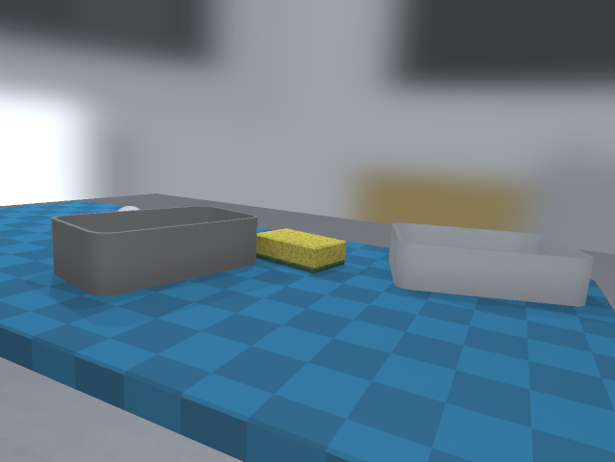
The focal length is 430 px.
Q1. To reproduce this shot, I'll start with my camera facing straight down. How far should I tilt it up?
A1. 79°

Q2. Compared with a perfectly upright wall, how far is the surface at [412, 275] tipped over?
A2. 0°

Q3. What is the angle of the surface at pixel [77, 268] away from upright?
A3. 0°

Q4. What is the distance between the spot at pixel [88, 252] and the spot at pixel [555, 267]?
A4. 19.3 in

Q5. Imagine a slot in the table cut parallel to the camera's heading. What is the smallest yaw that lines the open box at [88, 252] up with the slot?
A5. 39°

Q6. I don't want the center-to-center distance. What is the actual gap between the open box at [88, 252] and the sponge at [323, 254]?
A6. 0.4 in

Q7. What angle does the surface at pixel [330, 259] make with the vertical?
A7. 2°

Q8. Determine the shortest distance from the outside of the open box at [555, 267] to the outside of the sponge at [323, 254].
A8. 2.5 in

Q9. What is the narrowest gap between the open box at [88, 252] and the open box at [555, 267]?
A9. 7.1 in

